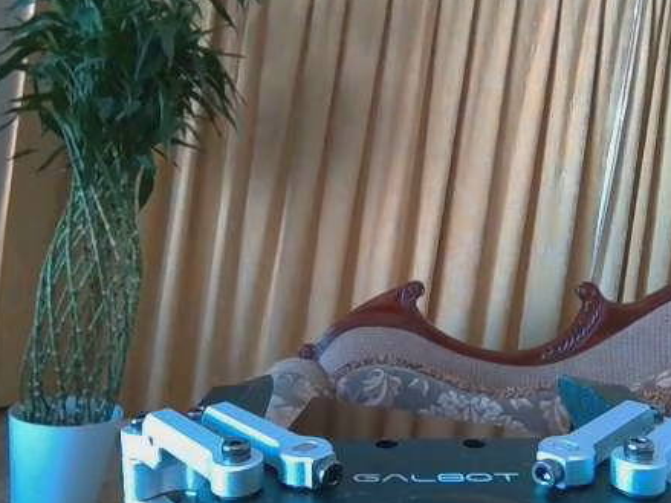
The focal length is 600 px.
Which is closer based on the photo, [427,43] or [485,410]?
[485,410]

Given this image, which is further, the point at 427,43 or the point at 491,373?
the point at 427,43

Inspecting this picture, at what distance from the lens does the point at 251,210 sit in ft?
8.548

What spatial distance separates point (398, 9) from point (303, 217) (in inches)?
37.73

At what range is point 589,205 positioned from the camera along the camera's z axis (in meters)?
2.382

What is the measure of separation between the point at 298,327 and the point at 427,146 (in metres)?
0.945

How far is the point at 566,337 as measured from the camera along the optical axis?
189.4 cm

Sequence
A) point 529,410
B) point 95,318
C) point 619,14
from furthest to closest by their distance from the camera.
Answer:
1. point 619,14
2. point 95,318
3. point 529,410

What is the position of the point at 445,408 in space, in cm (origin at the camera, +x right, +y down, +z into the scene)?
(30.9, 44.1, 166.7)

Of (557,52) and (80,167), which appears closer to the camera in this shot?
(80,167)

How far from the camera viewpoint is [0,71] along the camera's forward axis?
5.930ft

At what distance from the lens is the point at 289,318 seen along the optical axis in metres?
2.616

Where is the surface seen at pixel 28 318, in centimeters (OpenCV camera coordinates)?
(-130.0, 28.6, 266.6)

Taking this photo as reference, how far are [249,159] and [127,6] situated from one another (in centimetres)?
89.5

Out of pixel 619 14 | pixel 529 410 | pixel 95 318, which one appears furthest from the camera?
pixel 619 14

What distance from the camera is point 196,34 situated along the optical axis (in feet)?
6.627

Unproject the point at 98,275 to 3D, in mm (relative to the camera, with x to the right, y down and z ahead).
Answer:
(-726, 75, 1918)

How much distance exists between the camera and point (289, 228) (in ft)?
8.518

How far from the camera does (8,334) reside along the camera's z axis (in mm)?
2735

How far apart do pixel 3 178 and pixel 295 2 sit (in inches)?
57.43

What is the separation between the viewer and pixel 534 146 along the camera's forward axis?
2.410 metres

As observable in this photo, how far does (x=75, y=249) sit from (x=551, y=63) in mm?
1916

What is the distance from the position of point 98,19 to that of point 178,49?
0.232m
